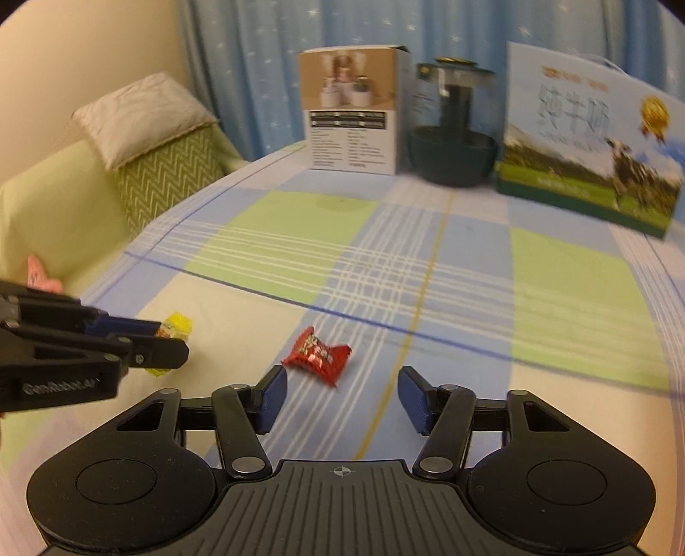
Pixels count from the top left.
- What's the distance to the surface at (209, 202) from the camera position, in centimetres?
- About 40.0 centimetres from the camera.
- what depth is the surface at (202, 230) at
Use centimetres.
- About 34.1 centimetres.
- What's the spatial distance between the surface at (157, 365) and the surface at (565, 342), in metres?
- Around 0.264 metres, point to point.
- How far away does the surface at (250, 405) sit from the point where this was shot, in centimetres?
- Somewhere near 9.4 centimetres.
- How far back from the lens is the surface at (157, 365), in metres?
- I'd say 0.158 metres.
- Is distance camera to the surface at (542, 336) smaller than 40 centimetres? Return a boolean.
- True
